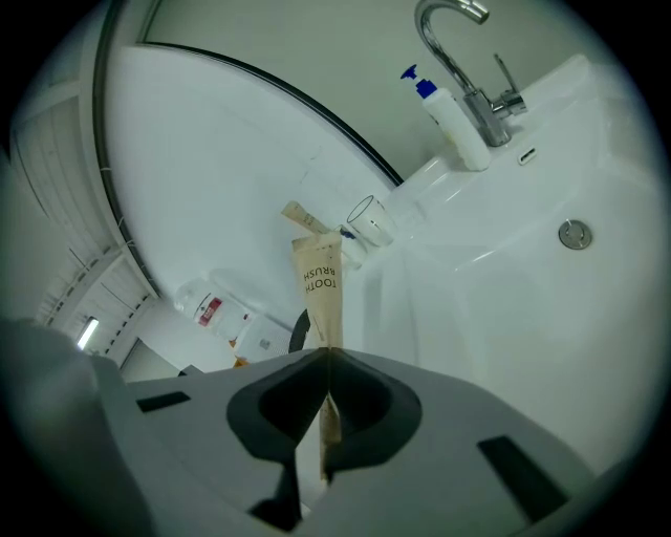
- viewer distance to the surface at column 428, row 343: 14.8 cm
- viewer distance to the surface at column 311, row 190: 38.9 cm
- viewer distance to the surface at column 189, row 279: 102.3 cm
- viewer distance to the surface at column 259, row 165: 36.7 cm
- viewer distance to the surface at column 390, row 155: 40.2 cm
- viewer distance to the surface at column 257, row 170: 37.8 cm
